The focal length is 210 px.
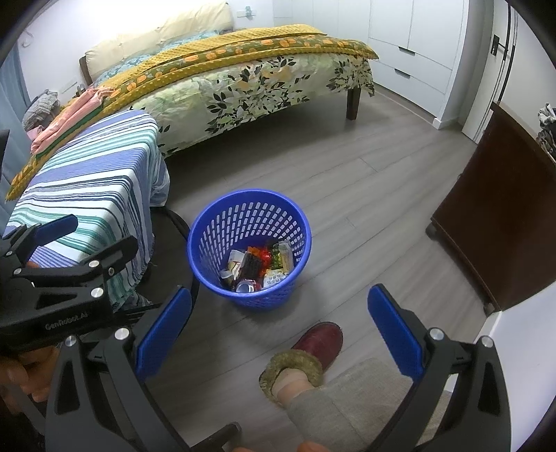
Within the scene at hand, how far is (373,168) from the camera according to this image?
880 mm

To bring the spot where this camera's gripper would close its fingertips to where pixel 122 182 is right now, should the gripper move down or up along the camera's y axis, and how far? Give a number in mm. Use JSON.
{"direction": "up", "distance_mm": 103}

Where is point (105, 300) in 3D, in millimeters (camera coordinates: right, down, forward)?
(-86, 35, 76)

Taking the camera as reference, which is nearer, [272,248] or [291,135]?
[272,248]

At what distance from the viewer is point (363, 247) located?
2.214 feet

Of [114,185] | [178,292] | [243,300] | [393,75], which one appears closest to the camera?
[178,292]

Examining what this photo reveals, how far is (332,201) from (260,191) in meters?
0.390

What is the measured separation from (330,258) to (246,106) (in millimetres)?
639

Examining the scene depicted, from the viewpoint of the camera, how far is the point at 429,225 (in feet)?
2.277

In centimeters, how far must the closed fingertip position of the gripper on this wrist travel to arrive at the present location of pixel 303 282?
51.5

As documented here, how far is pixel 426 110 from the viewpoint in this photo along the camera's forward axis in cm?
114.9

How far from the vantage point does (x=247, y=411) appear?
1.393ft

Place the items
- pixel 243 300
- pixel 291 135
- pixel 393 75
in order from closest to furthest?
pixel 243 300
pixel 291 135
pixel 393 75

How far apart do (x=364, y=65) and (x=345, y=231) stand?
88.6 centimetres

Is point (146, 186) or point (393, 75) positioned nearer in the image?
point (146, 186)

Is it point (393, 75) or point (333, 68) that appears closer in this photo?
point (333, 68)

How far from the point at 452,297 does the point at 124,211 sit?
0.930 metres

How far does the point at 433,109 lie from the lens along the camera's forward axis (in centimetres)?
108.9

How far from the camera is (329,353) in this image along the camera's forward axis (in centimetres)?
46.4

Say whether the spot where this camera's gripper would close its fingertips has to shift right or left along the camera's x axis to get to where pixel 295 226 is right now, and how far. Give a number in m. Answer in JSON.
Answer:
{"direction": "right", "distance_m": 0.039}

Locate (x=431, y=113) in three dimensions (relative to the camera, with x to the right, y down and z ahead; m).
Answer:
(1.164, -0.879, 1.124)

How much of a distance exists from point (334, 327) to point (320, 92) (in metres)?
0.946

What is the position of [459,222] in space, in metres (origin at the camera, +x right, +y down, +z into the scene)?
(0.619, -0.025, 0.532)

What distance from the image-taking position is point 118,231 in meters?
0.235

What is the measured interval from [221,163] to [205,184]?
5.43 inches

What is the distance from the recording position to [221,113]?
69.1 cm

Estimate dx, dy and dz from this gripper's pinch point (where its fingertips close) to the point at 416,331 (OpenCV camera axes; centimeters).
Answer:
(5.6, 0.5, -6.3)
